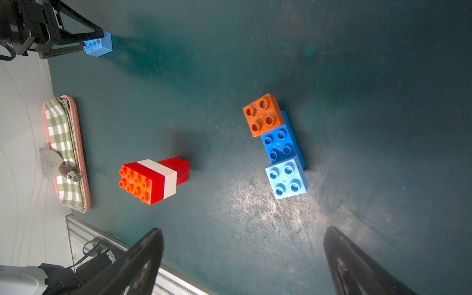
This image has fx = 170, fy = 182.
Should the gripper head left in the camera's view if it wants to get sideways closer to the blue brick @ (286, 174)? No.
If each object's y is its pixel distance from the top edge of the image, which is nearer zero, the blue brick @ (286, 174) or the orange brick @ (263, 114)? The orange brick.
